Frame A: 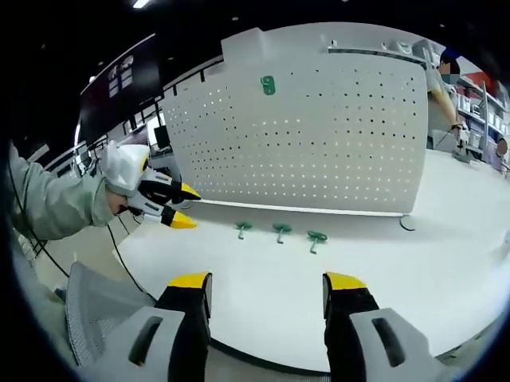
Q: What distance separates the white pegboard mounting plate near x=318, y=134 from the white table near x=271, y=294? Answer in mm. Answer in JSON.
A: {"value_mm": 315}
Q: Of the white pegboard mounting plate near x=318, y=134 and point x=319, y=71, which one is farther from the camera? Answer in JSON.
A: {"value": "white pegboard mounting plate near x=318, y=134"}
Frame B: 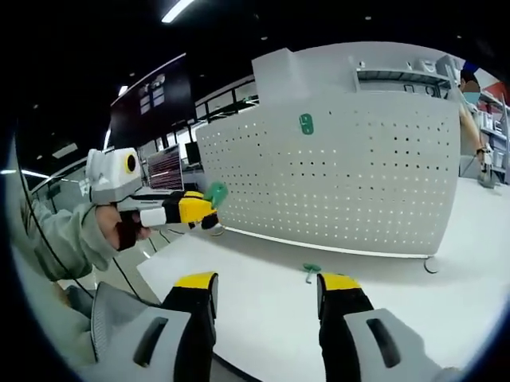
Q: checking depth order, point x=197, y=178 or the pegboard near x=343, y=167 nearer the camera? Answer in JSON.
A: {"value": "pegboard near x=343, y=167"}
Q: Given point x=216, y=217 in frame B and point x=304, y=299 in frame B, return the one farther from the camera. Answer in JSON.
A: {"value": "point x=216, y=217 in frame B"}
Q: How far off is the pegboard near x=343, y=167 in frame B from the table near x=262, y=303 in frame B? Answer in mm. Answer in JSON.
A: {"value_mm": 322}
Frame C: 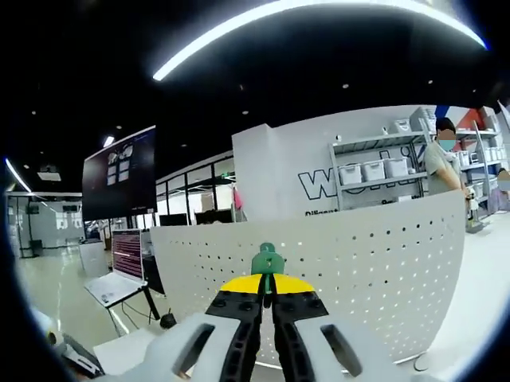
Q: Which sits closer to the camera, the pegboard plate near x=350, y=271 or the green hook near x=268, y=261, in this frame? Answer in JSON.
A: {"value": "green hook"}
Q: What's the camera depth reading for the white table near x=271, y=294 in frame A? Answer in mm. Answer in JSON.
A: {"value_mm": 244}
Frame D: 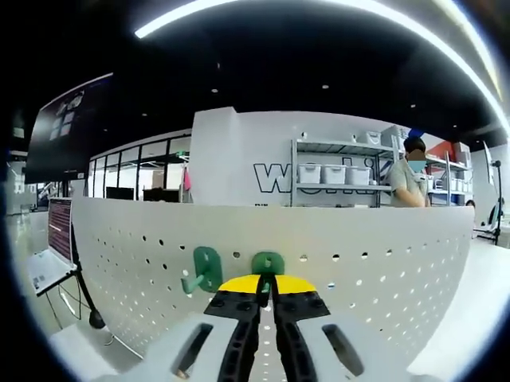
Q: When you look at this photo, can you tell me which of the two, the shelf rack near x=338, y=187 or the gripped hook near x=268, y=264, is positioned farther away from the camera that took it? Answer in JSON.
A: {"value": "shelf rack"}
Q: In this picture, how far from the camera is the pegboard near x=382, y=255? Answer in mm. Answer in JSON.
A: {"value_mm": 109}
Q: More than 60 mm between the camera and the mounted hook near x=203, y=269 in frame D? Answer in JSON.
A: {"value": true}
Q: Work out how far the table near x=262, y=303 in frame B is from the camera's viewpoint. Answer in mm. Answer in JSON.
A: {"value_mm": 294}
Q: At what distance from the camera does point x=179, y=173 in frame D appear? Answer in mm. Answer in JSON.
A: {"value_mm": 3299}
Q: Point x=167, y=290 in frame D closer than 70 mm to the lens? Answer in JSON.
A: {"value": false}
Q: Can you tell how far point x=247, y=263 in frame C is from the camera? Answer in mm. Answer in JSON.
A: {"value_mm": 266}
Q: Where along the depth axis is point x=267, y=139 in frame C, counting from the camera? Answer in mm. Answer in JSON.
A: {"value_mm": 2767}
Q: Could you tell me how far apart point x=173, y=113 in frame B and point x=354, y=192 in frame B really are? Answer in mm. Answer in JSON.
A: {"value_mm": 710}
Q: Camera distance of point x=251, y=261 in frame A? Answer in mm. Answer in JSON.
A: {"value_mm": 316}
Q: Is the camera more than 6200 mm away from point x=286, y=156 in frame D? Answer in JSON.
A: {"value": false}
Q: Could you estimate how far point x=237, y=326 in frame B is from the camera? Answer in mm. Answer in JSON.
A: {"value_mm": 245}
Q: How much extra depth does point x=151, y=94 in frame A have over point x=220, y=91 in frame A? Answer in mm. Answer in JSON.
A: {"value_mm": 130}
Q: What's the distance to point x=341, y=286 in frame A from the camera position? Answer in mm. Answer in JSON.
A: {"value_mm": 77}
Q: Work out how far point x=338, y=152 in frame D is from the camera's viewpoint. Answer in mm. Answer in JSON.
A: {"value_mm": 2393}
